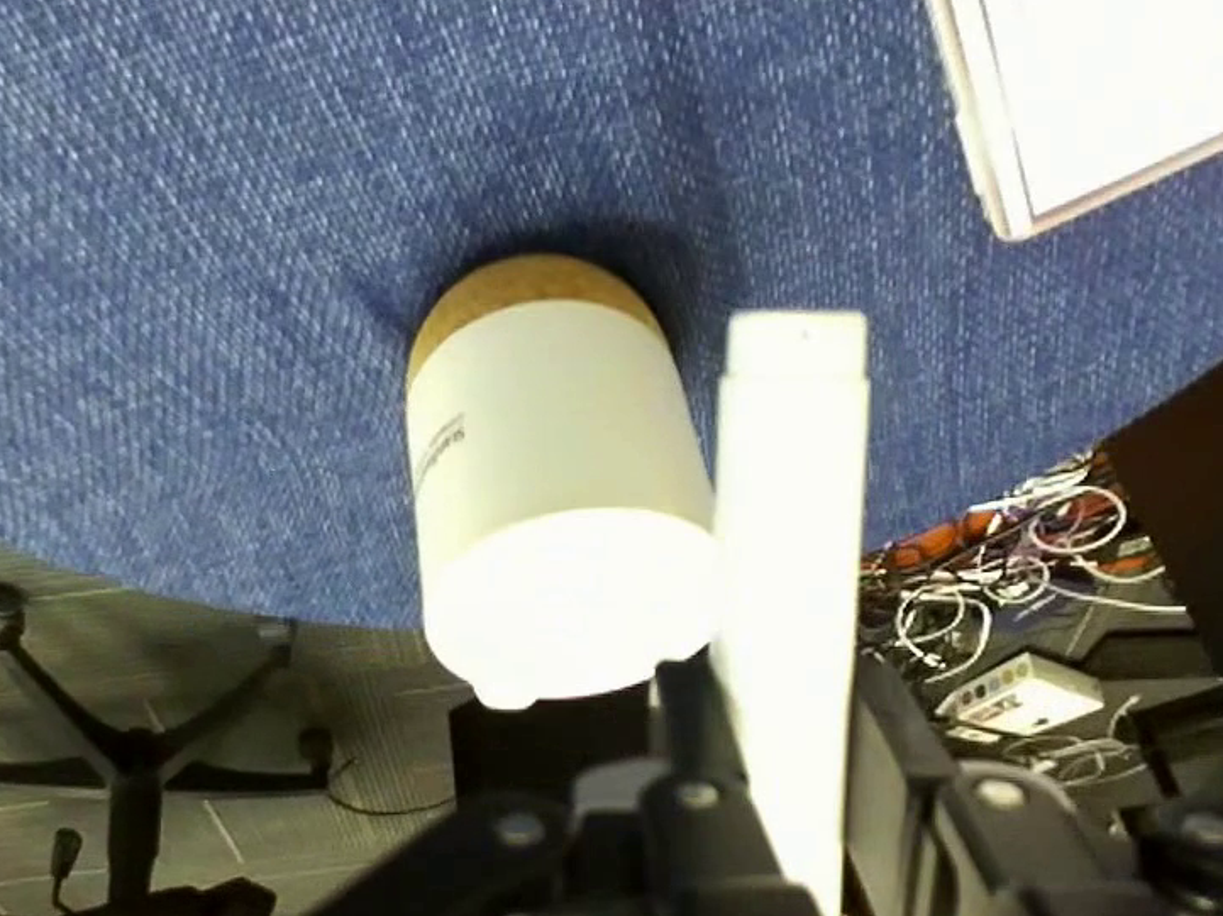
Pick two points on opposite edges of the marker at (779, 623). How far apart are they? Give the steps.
Actual size ≈ 1.6 cm
Endpoints: (717, 622), (854, 626)
Size in pixels = sqrt((854 - 717)^2 + (626 - 622)^2) = 137 px
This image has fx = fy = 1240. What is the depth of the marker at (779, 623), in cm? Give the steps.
Depth = focal length * actual size / size in pixels = 1240 * 1.6 / 137 = 14.5 cm
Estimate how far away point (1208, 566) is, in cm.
144.3
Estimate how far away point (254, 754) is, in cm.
207.9
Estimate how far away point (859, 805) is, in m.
0.148
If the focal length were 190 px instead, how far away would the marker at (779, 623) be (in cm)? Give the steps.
Depth = focal length * actual size / size in pixels = 190 * 1.6 / 137 = 2.2 cm
